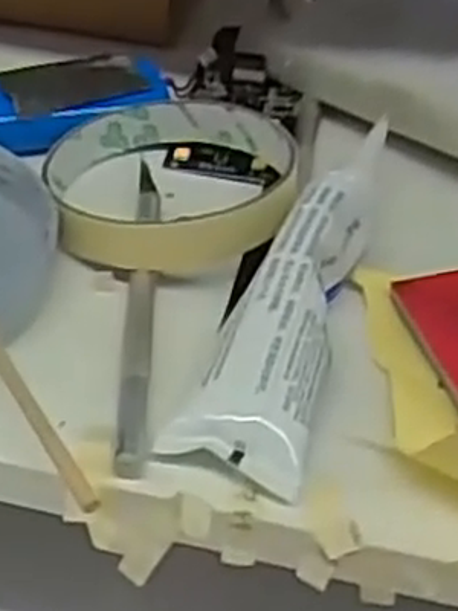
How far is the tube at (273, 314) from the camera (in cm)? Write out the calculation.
Edges: (384, 117), (251, 479)
True span ≈ 10.9 cm
Apparent span = √((384 - 251)² + (479 - 117)²) = 386 px
Focal length ≈ 1080 px
Depth = focal length × true span / apparent span = 1080 × 10.9 / 386 = 30.5 cm
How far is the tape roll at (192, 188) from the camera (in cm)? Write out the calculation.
Edges: (44, 182), (298, 182)
True span ≈ 8.1 cm
Apparent span = 298 - 44 = 254 px
Depth = focal length × true span / apparent span = 1080 × 8.1 / 254 = 34.4 cm
